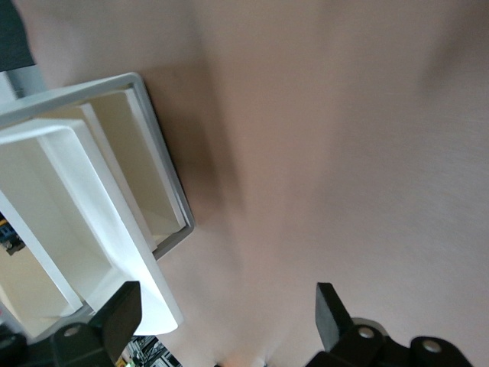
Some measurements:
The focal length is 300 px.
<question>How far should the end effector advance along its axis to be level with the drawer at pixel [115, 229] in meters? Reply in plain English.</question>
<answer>0.229 metres from the fingertips.</answer>
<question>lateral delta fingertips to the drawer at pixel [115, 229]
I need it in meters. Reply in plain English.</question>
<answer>Looks like 0.165 metres left.</answer>
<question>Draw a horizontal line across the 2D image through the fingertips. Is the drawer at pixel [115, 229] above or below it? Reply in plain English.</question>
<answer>In the 2D image, the drawer at pixel [115, 229] is above the fingertips.</answer>
